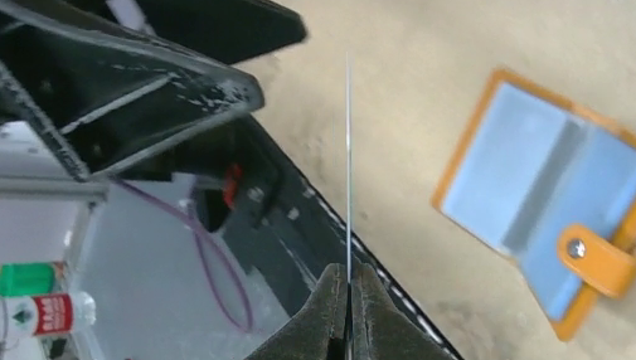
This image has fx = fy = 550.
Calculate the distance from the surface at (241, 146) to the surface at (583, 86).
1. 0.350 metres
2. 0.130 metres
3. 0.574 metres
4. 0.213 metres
1
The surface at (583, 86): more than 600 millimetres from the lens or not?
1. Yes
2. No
2
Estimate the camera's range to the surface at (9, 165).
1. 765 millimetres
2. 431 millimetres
1
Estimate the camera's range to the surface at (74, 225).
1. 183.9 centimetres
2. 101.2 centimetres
2
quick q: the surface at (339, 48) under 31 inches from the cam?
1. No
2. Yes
2
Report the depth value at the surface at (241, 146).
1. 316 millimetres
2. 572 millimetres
2
